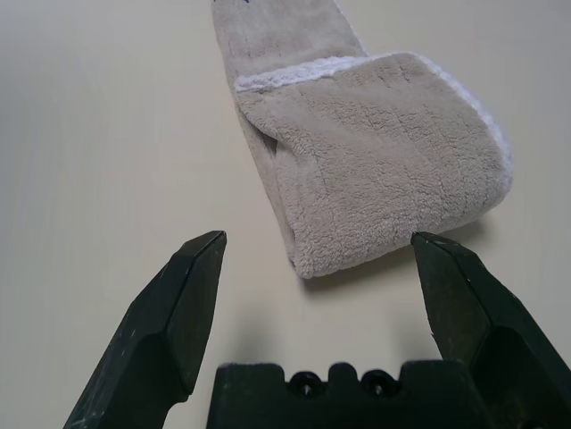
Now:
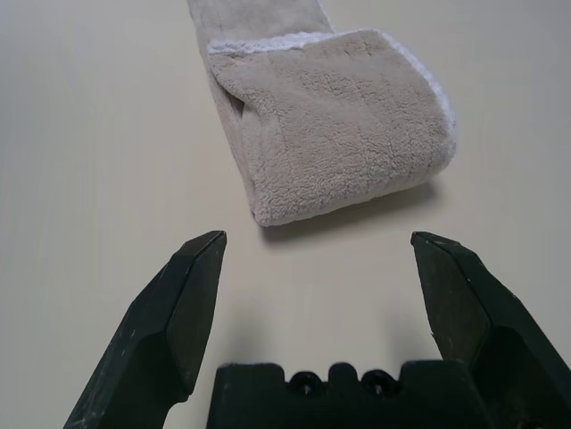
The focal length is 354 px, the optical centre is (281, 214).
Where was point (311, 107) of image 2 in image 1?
[351, 146]
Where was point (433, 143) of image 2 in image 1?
[488, 179]
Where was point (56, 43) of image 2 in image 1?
[82, 82]
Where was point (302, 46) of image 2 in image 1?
[332, 73]
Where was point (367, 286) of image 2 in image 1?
[414, 330]
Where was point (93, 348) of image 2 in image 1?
hidden
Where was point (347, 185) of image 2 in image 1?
[395, 231]
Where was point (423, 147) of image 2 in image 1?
[477, 184]
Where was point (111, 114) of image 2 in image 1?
[138, 153]
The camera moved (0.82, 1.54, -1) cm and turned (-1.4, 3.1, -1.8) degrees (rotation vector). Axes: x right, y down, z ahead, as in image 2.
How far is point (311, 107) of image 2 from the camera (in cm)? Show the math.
Match in image 1: (351, 146)
Lens distortion: small
With the camera's turn undone = (351, 146) rotated by (1.4, -3.1, 1.8) degrees = (334, 140)
Disparity in y = 140 - 107 = 33 px
Pixels from centre = 140 - 214 = -74 px
Depth = (focal length · move down - pixels from centre · move ahead) / disparity = (354 · 1.54 - (-74) · (-1)) / 33 = (545.16 - 74) / 33 = 471.16 / 33 = 14.3 cm
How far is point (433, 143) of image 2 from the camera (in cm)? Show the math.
Match in image 1: (488, 179)
Lens distortion: small
With the camera's turn undone = (488, 179) rotated by (1.4, -3.1, 1.8) degrees = (465, 177)
Disparity in y = 177 - 143 = 34 px
Pixels from centre = 177 - 214 = -37 px
Depth = (focal length · move down - pixels from centre · move ahead) / disparity = (354 · 1.54 - (-37) · (-1)) / 34 = (545.16 - 37) / 34 = 508.16 / 34 = 14.9 cm
